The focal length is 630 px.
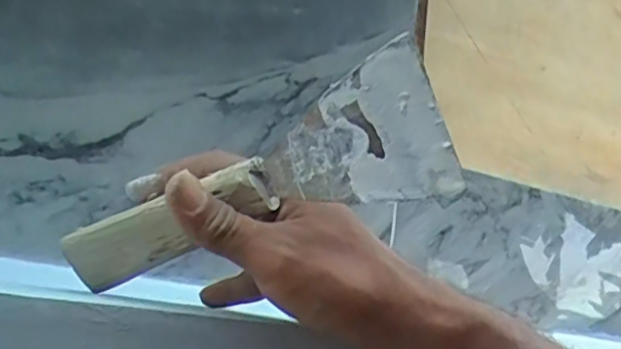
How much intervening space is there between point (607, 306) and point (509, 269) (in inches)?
6.90

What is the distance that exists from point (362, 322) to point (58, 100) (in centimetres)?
35.7

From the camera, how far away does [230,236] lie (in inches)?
11.06

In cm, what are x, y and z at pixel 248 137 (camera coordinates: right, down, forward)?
(-6.0, -3.5, 61.1)

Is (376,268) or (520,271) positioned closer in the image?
(376,268)

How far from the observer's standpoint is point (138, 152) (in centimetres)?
56.1

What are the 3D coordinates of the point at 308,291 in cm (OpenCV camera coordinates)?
(-0.1, 5.1, 27.8)

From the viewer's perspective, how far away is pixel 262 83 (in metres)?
0.621

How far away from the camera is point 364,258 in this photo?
0.290 m

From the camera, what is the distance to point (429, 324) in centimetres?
29.2

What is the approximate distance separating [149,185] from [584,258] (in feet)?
2.149

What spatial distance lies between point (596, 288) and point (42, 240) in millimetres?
660

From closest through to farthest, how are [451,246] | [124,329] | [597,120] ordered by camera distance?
[124,329] < [451,246] < [597,120]

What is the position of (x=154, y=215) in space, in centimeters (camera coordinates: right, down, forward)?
(-7.7, 2.0, 31.1)

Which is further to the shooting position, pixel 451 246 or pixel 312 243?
pixel 451 246

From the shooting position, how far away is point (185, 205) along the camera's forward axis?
276 millimetres

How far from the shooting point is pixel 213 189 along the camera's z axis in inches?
11.70

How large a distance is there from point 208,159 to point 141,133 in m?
0.259

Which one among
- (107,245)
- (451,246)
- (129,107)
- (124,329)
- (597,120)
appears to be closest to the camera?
(124,329)

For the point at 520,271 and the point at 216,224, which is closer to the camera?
the point at 216,224

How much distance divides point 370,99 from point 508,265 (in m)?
0.531

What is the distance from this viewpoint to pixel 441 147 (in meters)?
0.268

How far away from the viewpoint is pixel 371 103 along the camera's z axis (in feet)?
0.917
